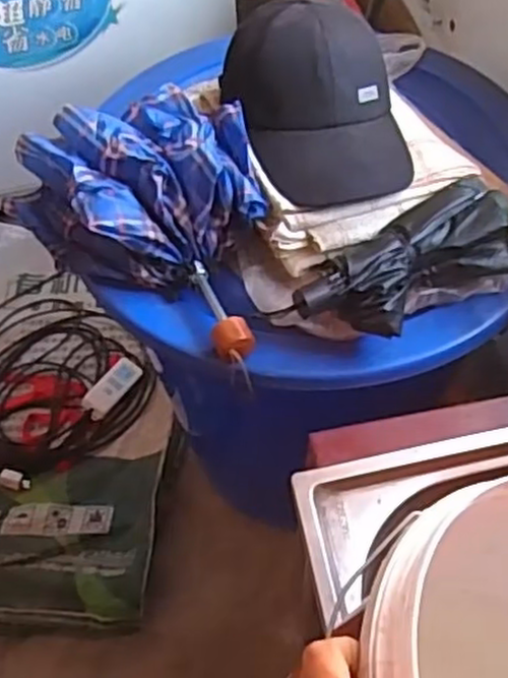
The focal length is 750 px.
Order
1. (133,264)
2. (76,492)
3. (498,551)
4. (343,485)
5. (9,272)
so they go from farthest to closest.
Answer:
(9,272) > (76,492) > (133,264) > (343,485) > (498,551)

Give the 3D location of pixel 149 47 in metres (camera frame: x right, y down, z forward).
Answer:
(-0.198, -0.558, 1.444)

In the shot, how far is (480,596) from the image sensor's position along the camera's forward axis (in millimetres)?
579

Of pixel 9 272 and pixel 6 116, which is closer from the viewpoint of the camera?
pixel 6 116

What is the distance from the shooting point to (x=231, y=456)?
3.881ft

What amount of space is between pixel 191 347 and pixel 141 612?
2.055ft

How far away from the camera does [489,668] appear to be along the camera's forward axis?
564 mm

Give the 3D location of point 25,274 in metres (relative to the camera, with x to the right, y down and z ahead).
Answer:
(-0.497, -0.140, 1.666)

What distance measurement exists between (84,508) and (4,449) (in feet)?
0.66

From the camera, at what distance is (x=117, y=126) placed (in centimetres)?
77.7

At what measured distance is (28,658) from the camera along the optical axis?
120.6 cm

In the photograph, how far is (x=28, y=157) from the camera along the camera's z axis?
2.584 ft

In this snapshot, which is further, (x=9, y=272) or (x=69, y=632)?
(x=9, y=272)

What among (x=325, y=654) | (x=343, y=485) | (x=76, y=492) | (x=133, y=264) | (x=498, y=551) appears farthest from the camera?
(x=76, y=492)

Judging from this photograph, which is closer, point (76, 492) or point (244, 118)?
point (244, 118)

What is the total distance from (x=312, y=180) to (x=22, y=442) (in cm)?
89.9

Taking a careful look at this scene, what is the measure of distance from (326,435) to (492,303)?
0.756 ft

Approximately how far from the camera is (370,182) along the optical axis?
75.3 centimetres

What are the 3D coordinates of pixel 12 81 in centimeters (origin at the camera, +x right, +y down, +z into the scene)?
(-45.3, -48.4, 143.6)

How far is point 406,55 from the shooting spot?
1008mm

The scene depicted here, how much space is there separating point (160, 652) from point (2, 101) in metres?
1.04

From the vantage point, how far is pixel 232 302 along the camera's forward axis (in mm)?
765

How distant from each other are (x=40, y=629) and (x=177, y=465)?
34.0 centimetres
